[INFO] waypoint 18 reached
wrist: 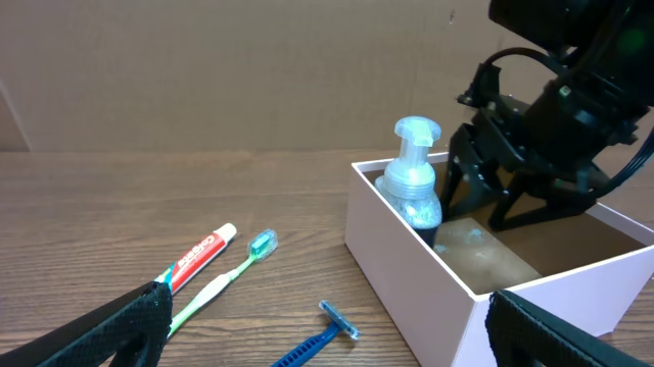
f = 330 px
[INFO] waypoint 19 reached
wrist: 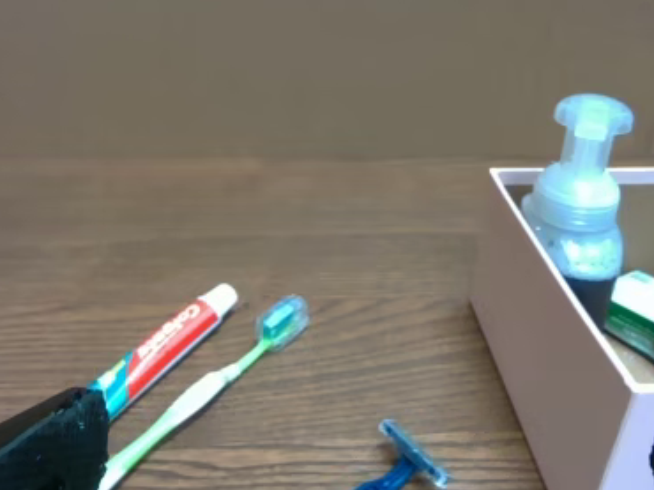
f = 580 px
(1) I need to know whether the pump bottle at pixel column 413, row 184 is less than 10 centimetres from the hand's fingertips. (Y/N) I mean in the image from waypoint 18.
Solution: N.
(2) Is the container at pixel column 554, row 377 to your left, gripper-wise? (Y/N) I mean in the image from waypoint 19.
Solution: N.
